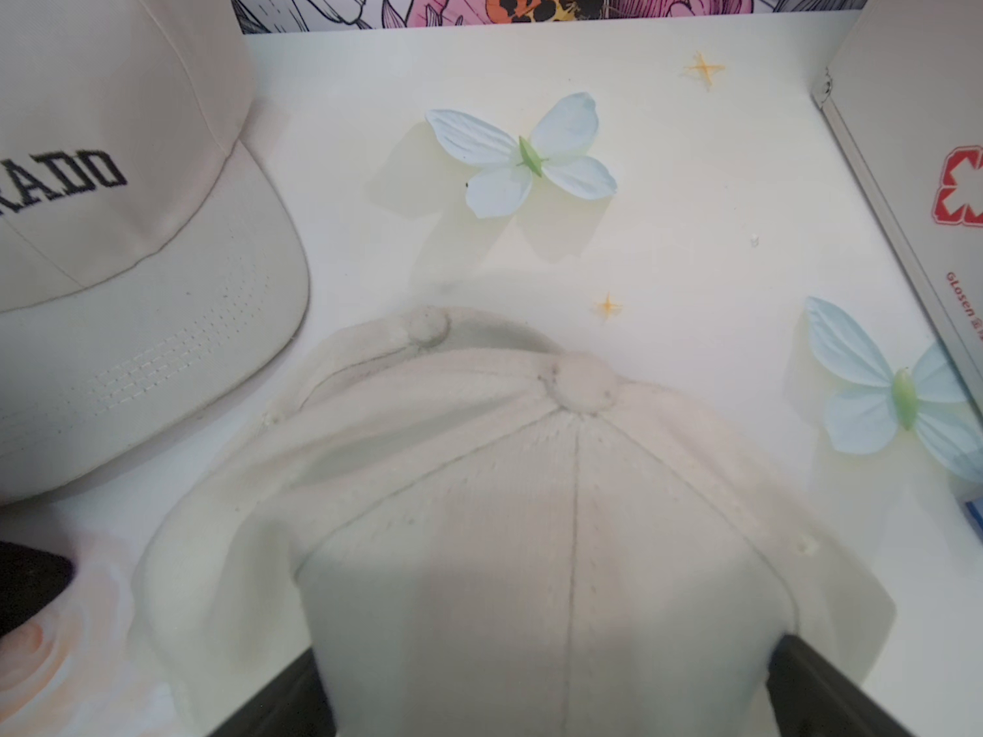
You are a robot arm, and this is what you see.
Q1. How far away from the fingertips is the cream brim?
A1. ~0.233 m.

